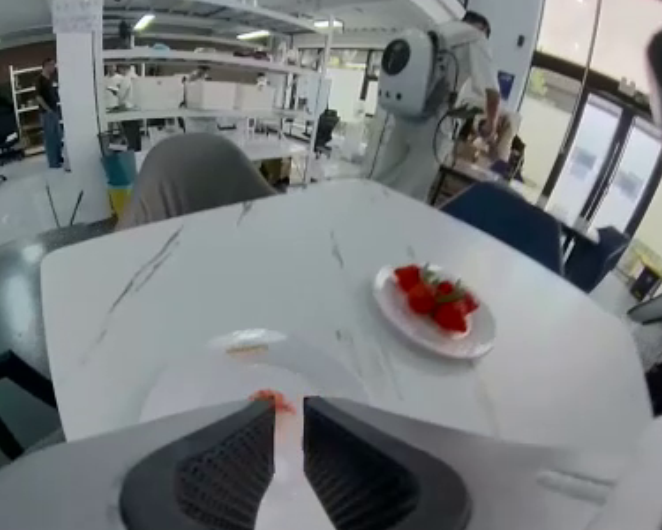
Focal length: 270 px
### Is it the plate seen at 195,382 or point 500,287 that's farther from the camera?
Point 500,287

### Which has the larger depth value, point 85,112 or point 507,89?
Point 507,89

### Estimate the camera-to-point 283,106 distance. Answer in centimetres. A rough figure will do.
258 cm

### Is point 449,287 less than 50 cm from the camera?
Yes

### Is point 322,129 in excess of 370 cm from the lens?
Yes

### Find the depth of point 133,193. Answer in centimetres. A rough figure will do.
51 cm

